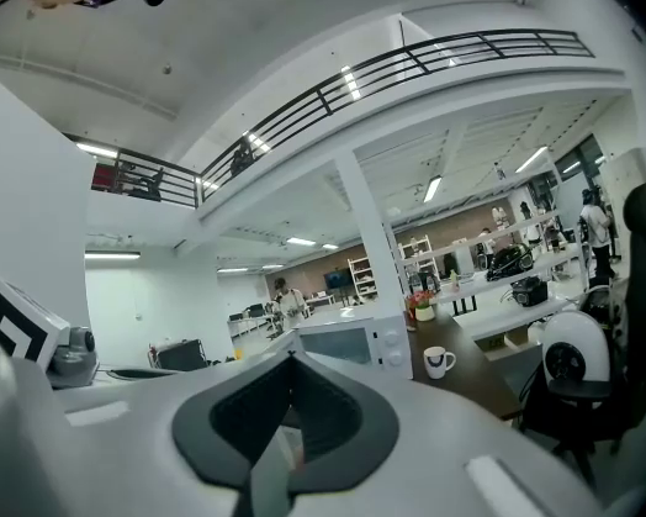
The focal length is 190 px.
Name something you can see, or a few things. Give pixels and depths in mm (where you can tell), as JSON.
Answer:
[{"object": "cup", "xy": [434, 358], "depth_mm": 509}, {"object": "microwave", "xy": [353, 339]}]

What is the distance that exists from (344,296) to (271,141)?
192.82 inches

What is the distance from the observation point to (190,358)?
233.5 centimetres

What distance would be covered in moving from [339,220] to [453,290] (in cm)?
336.7

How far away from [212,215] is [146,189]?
4.346 feet

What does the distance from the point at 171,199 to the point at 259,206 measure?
184.9cm

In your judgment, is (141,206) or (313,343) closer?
(313,343)

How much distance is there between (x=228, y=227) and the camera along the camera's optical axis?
2599mm

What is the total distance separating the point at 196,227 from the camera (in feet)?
8.289

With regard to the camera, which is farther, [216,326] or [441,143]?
[216,326]

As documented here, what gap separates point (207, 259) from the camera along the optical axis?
3822mm

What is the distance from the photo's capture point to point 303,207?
327.8 cm

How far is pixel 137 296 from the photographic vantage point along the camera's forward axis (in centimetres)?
219.4

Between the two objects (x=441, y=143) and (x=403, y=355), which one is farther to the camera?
(x=441, y=143)

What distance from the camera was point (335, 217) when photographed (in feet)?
14.195

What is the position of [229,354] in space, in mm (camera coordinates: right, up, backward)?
(-2025, -2149, -3511)

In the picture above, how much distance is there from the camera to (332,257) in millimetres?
6251

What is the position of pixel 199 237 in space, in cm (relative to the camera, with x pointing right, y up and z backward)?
(-199.9, 36.2, -262.4)
